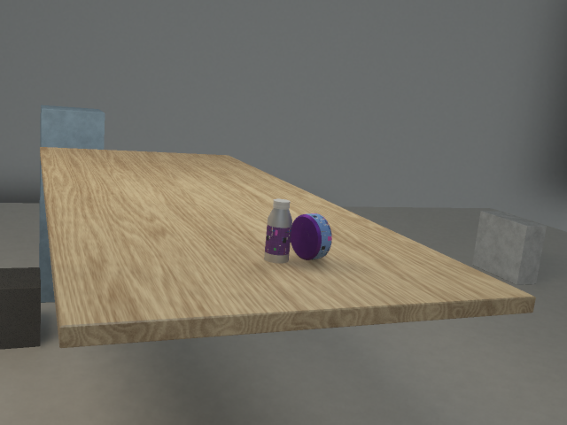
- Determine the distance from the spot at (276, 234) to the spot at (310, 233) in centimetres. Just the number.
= 6.6
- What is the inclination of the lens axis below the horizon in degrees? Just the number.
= 12
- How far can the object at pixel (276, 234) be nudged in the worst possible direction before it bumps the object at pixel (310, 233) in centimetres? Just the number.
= 2.3
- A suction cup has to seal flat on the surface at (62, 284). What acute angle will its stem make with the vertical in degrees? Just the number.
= 0
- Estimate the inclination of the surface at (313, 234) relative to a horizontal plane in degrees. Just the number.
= 89
